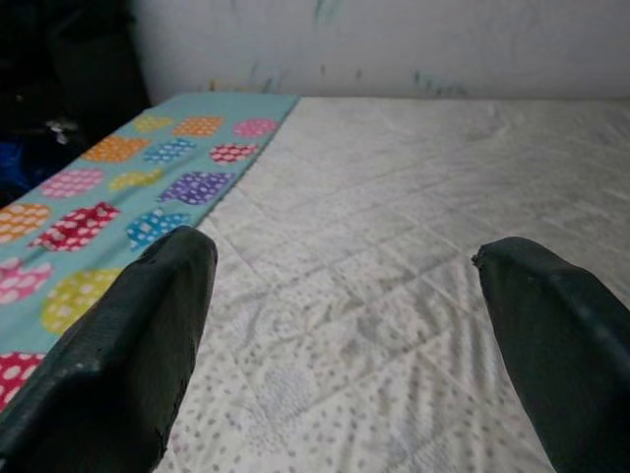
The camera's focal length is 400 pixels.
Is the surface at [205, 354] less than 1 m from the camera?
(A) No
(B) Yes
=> (B)
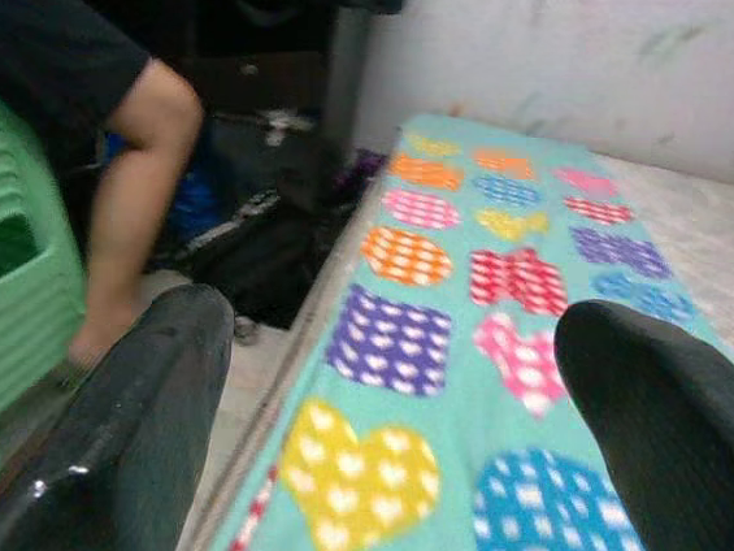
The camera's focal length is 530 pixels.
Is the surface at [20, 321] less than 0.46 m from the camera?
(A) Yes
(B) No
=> (B)
